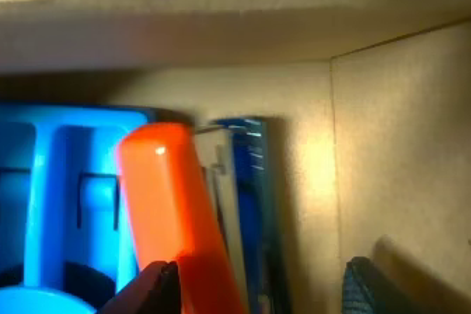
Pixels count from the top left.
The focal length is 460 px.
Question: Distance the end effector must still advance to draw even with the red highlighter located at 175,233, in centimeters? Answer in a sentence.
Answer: The forward offset of the red highlighter located at 175,233 from the gripper's fingertips along the tool axis is 1.2cm.

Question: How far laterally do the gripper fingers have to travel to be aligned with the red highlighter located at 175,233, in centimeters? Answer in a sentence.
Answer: To be in line with the red highlighter located at 175,233, the fingertips should slide 1.9cm left.

